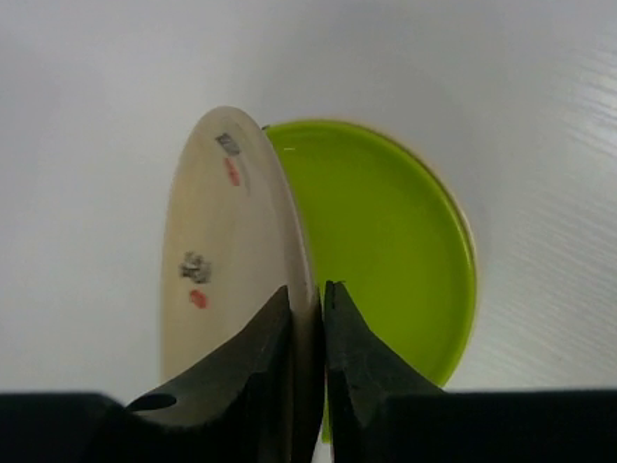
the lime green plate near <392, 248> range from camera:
25.1 cm
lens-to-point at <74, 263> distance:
33.1 cm
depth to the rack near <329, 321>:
no rack in view
